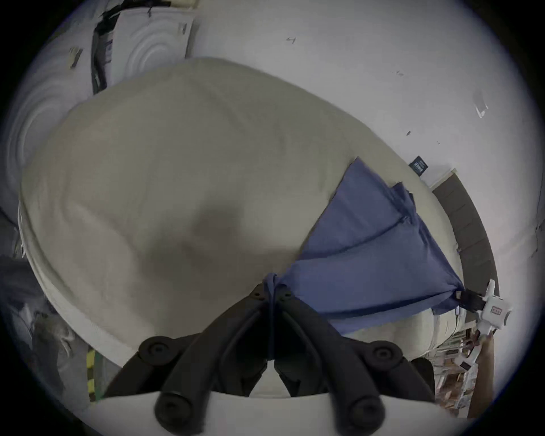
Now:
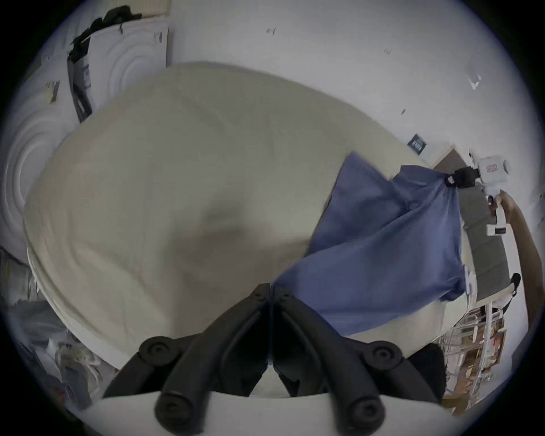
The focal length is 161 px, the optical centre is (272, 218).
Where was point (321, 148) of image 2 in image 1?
[330, 152]
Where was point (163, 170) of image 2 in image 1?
[175, 143]
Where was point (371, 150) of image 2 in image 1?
[375, 163]
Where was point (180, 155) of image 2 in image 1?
[195, 133]
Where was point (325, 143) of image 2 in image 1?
[334, 148]
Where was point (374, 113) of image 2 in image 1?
[380, 131]
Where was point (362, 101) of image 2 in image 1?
[370, 118]
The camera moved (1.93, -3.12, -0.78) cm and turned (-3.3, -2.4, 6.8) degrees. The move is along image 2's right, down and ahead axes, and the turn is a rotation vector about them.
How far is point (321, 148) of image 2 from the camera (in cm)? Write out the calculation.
In image 1: (330, 152)
Lens distortion: too large to triangulate
Estimated depth ≈ 33.4 cm
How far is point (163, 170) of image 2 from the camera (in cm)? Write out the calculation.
In image 1: (175, 143)
Lens distortion: too large to triangulate
Estimated depth ≈ 20.4 cm
